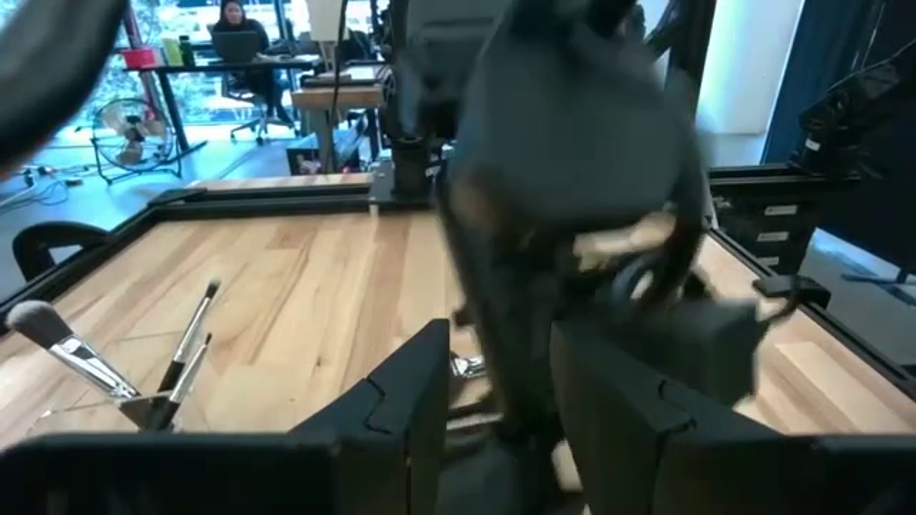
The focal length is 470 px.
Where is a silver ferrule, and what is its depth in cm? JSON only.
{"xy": [72, 351], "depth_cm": 24.8}
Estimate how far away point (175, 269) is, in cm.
53.6
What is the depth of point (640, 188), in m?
0.120
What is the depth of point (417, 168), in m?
0.651
